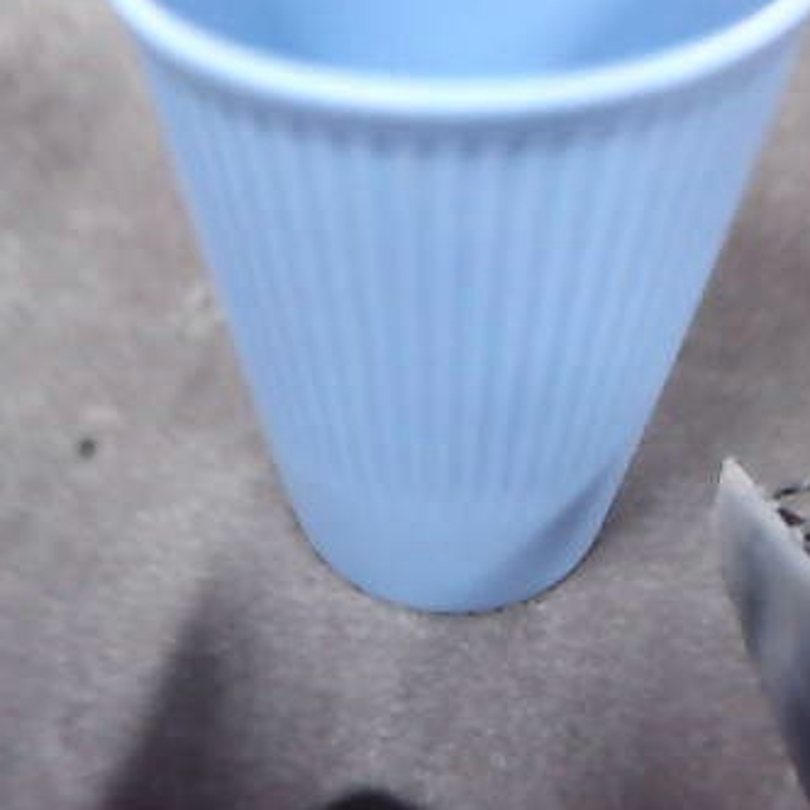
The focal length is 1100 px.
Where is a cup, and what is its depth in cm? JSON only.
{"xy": [464, 20], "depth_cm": 17.3}
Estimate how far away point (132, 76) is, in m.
0.300
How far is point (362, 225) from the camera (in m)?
0.114
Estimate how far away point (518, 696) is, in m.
0.168
